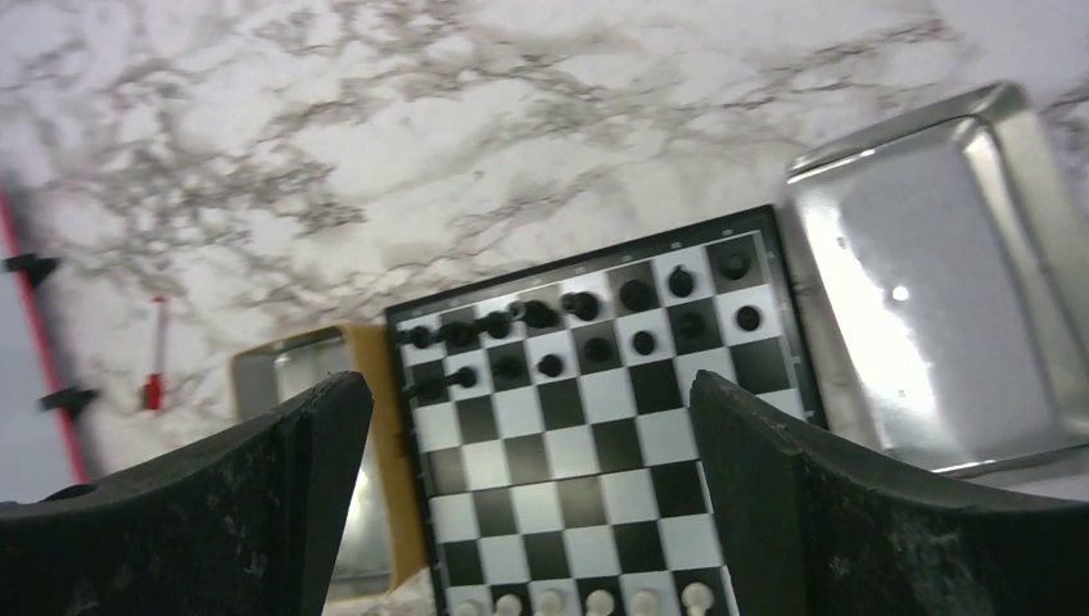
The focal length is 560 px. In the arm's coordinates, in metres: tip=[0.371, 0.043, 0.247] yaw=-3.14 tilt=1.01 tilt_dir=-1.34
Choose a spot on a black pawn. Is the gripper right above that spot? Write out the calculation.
Black pawn: at (645, 343)
Going straight down, the gripper lands at: (656, 371)
Error right in the picture ≈ -0.006 m
Error up in the picture ≈ 0.018 m
Picture right, in the arm's axes = (cos(yaw), sin(yaw)) = (cos(-3.14), sin(-3.14)) = (-1.000, -0.002)
Picture up, in the arm's axes = (-sin(yaw), cos(yaw)) = (0.002, -1.000)
Move = error right * picture right + error up * picture up = -0.006 * (-1.000, -0.002) + 0.018 * (0.002, -1.000) = (0.006, -0.018) m
New position = tip + move = (0.371, 0.043) + (0.006, -0.018) = (0.377, 0.025) m
Length of the move = sqrt(0.006^2 + (-0.018)^2) = 0.019 m
Lined up (within 0.02 m)? 0.019 < 0.02, so yes
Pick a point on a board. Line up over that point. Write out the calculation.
Board: at (561, 487)
Going straight down, the gripper lands at: (656, 371)
Error right in the picture ≈ -0.064 m
Error up in the picture ≈ -0.075 m
Picture right, in the arm's axes = (cos(yaw), sin(yaw)) = (cos(-3.14), sin(-3.14)) = (-1.000, -0.002)
Picture up, in the arm's axes = (-sin(yaw), cos(yaw)) = (0.002, -1.000)
Move = error right * picture right + error up * picture up = -0.064 * (-1.000, -0.002) + (-0.075) * (0.002, -1.000) = (0.064, 0.075) m
New position = tip + move = (0.371, 0.043) + (0.064, 0.075) = (0.435, 0.118) m
Length of the move = sqrt(0.064^2 + 0.075^2) = 0.099 m
Already lined up (within 0.02 m)? 0.099 >= 0.02, so no
